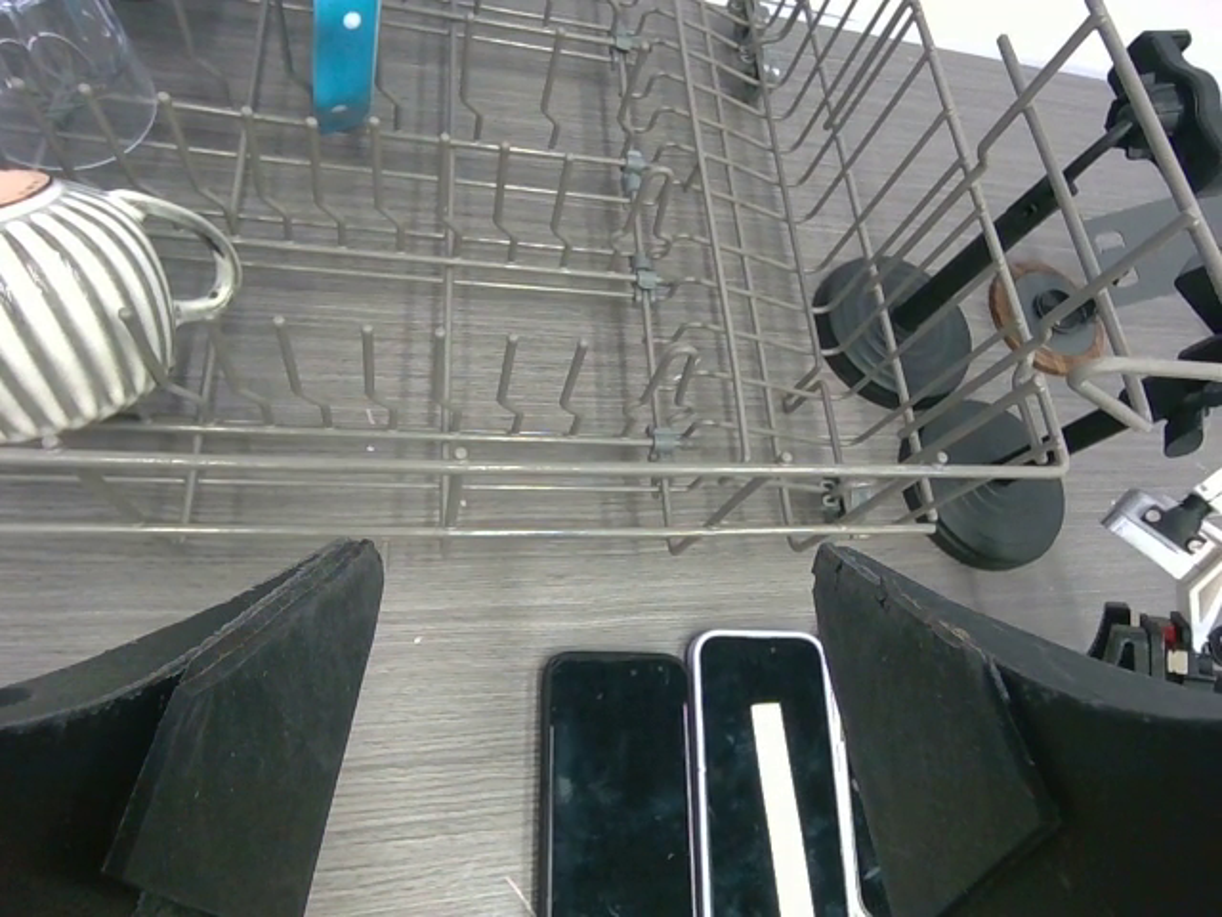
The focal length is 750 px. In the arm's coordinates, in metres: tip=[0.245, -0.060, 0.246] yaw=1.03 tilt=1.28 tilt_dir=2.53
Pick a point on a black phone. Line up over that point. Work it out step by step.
Black phone: pixel (617, 765)
Going straight down, the gripper lands at: (484, 683)
Offset right in the image ≈ 0.063 m
Offset up in the image ≈ -0.037 m
Image right, in the arm's axes = (cos(yaw), sin(yaw)) = (cos(1.03), sin(1.03)) = (0.515, 0.857)
Image up, in the arm's axes = (-sin(yaw), cos(yaw)) = (-0.857, 0.515)
Move = offset right * image right + offset up * image up = 0.063 * (0.515, 0.857) + (-0.037) * (-0.857, 0.515) = (0.064, 0.035) m
Target = tip + move = (0.245, -0.060) + (0.064, 0.035) = (0.309, -0.025) m
Distance to move = sqrt(0.064^2 + 0.035^2) = 0.073 m
Lined up before the move (within 0.02 m)? 0.073 >= 0.02, so no
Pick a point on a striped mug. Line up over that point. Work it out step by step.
Striped mug: pixel (90, 316)
Going straight down, the gripper lands at: (484, 683)
Offset right in the image ≈ -0.153 m
Offset up in the image ≈ 0.104 m
Image right, in the arm's axes = (cos(yaw), sin(yaw)) = (cos(1.03), sin(1.03)) = (0.515, 0.857)
Image up, in the arm's axes = (-sin(yaw), cos(yaw)) = (-0.857, 0.515)
Move = offset right * image right + offset up * image up = -0.153 * (0.515, 0.857) + 0.104 * (-0.857, 0.515) = (-0.168, -0.078) m
Target = tip + move = (0.245, -0.060) + (-0.168, -0.078) = (0.077, -0.138) m
Distance to move = sqrt((-0.168)^2 + (-0.078)^2) = 0.185 m
Lined up before the move (within 0.02 m)? 0.185 >= 0.02, so no
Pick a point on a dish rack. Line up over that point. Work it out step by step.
Dish rack: pixel (520, 316)
Going straight down, the gripper lands at: (484, 683)
Offset right in the image ≈ 0.007 m
Offset up in the image ≈ 0.204 m
Image right, in the arm's axes = (cos(yaw), sin(yaw)) = (cos(1.03), sin(1.03)) = (0.515, 0.857)
Image up, in the arm's axes = (-sin(yaw), cos(yaw)) = (-0.857, 0.515)
Move = offset right * image right + offset up * image up = 0.007 * (0.515, 0.857) + 0.204 * (-0.857, 0.515) = (-0.171, 0.111) m
Target = tip + move = (0.245, -0.060) + (-0.171, 0.111) = (0.074, 0.051) m
Distance to move = sqrt((-0.171)^2 + 0.111^2) = 0.204 m
Lined up before the move (within 0.02 m)? 0.204 >= 0.02, so no
